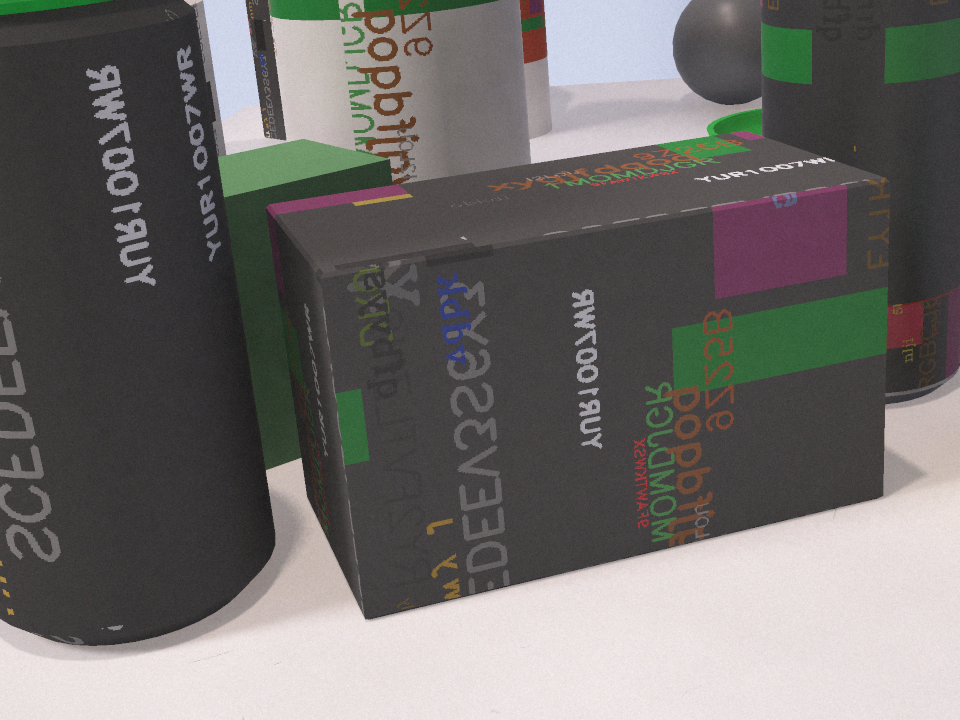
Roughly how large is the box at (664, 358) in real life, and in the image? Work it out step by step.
Physical span ≈ 13.7 cm
Edges: (295, 415), (886, 324)
Span in pixels = √((886 - 295)² + (415 - 324)²) = 598 px
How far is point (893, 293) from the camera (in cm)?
35.3
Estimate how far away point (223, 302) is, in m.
0.28
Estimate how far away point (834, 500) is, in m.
0.31
